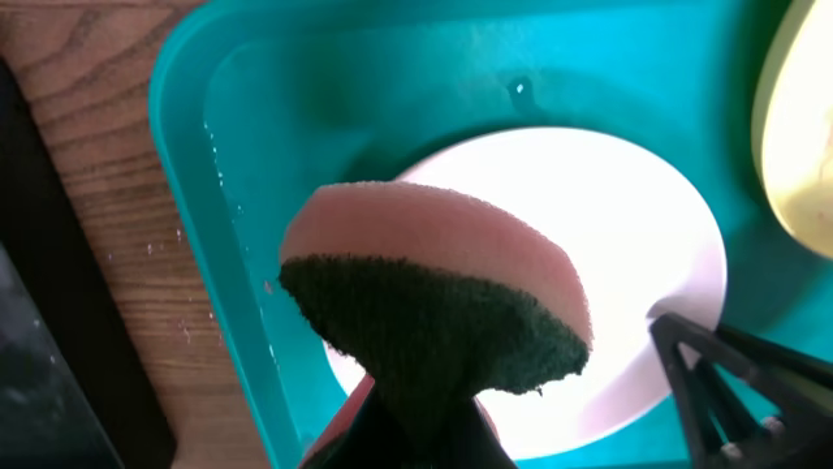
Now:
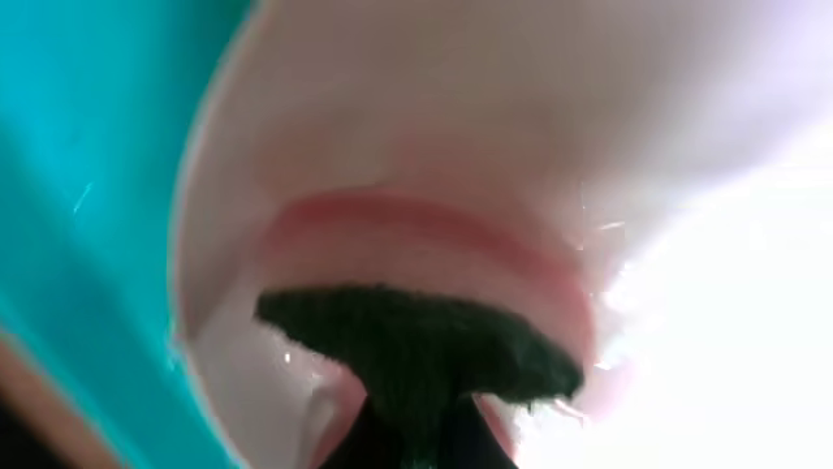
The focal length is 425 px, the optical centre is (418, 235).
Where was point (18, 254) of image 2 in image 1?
[213, 230]
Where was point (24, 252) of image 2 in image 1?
[215, 229]
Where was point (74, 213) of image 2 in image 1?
[237, 211]
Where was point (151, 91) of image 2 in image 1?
[295, 160]
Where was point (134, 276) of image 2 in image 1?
[256, 244]
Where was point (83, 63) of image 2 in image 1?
[268, 148]
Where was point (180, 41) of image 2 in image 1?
[313, 143]
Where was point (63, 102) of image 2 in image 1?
[252, 162]
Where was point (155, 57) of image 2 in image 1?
[300, 148]
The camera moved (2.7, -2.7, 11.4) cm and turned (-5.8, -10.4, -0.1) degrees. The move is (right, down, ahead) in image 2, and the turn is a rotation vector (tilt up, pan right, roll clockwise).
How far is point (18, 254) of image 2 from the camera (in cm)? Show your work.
Match in image 1: (213, 230)
Lens distortion: small
Without the rotation = (213, 230) rotated by (5.8, 10.4, 0.1) degrees = (300, 188)
Shift in x = 300 − 18 = 282 px
Pixels from centre = 300 − 418 = -118 px
Depth = (focal length × move right − pixels from centre × move ahead) / shift = (425 × 2.7 − (-118) × 11.4) / 282 = (1147.5 − (-1345.2)) / 282 = 2492.7 / 282 = 8.8 cm
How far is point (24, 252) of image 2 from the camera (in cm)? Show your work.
Match in image 1: (215, 229)
Lens distortion: small
Without the rotation = (215, 229) rotated by (5.8, 10.4, 0.1) degrees = (302, 187)
Shift in x = 302 − 24 = 278 px
Pixels from centre = 302 − 418 = -116 px
Depth = (focal length × move right − pixels from centre × move ahead) / shift = (425 × 2.7 − (-116) × 11.4) / 278 = (1147.5 − (-1322.4)) / 278 = 2469.9 / 278 = 8.9 cm
